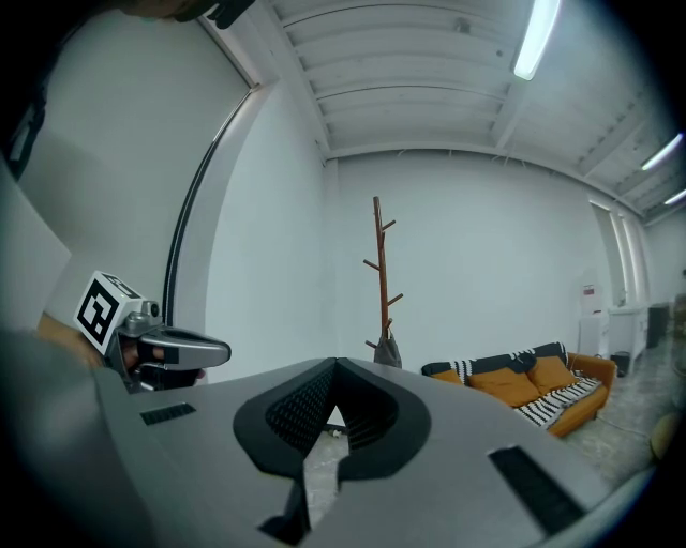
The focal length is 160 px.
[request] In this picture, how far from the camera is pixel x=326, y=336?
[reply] 121.7 centimeters
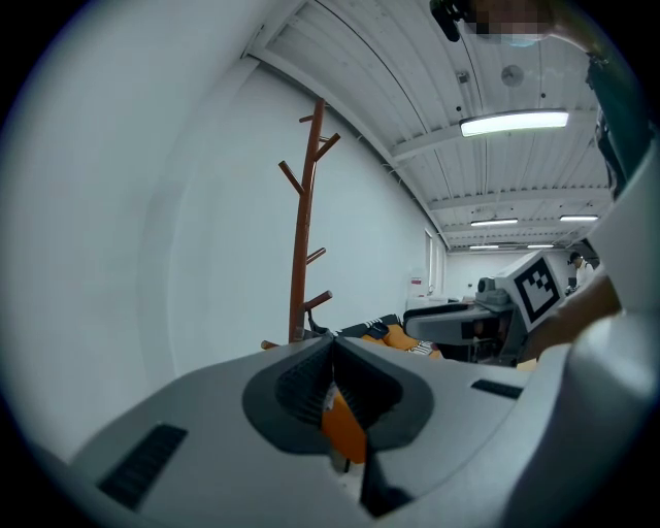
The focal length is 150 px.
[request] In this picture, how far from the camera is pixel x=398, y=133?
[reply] 132.2 centimeters
